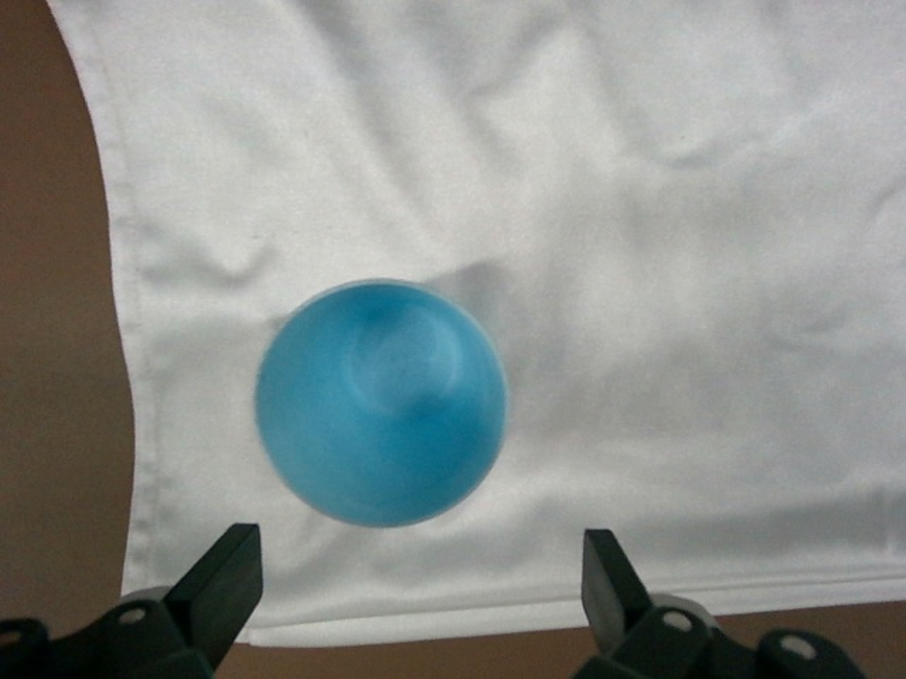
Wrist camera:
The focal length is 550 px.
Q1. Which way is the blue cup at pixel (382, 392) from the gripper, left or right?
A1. Left.

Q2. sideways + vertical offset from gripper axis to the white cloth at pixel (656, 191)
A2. 10 cm right, 12 cm up.

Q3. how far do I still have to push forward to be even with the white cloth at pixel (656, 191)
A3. 8 cm.

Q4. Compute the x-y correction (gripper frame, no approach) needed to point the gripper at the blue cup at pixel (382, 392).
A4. 1 cm left, 5 cm up.

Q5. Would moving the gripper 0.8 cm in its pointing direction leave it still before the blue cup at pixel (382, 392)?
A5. Yes.

